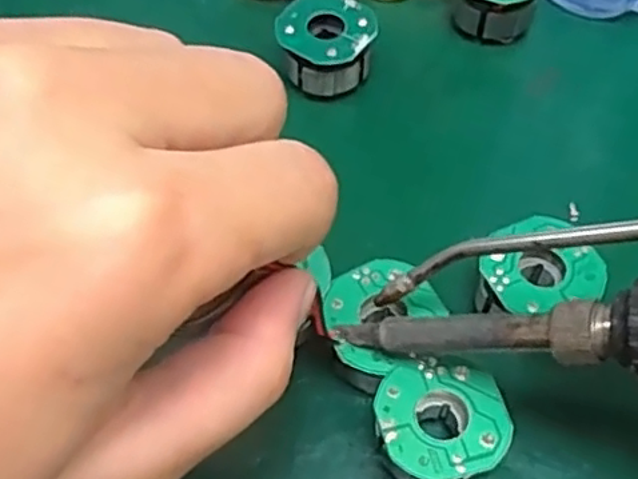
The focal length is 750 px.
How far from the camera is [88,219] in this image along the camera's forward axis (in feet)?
0.280

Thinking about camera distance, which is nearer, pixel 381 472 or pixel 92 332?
pixel 92 332

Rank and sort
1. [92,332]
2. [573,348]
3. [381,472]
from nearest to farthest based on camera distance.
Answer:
[92,332] → [573,348] → [381,472]

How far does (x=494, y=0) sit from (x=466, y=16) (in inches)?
0.71

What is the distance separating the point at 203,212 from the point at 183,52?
0.030 metres

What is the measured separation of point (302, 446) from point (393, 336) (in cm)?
4.2

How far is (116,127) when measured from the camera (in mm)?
93

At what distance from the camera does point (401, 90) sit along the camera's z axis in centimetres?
26.3

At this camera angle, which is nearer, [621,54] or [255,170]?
[255,170]

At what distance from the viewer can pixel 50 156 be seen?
0.087m

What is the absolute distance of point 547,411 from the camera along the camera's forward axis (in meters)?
0.199

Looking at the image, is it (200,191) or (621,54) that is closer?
(200,191)

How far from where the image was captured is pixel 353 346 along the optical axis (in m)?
0.183

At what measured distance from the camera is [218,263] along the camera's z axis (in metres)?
0.097

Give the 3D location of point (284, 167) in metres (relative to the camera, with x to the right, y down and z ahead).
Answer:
(-0.005, -0.011, 0.113)

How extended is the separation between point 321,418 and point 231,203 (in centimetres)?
10.9

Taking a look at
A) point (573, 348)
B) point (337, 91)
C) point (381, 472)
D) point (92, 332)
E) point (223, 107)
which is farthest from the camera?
point (337, 91)

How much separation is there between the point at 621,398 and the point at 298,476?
0.307ft

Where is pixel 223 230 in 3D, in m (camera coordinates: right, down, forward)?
(-0.012, -0.001, 0.096)

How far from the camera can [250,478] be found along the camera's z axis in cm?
18.6

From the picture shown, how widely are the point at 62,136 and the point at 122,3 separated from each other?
0.216 meters

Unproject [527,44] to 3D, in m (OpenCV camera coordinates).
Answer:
(0.075, -0.070, 0.275)

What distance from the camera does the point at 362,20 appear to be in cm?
25.1
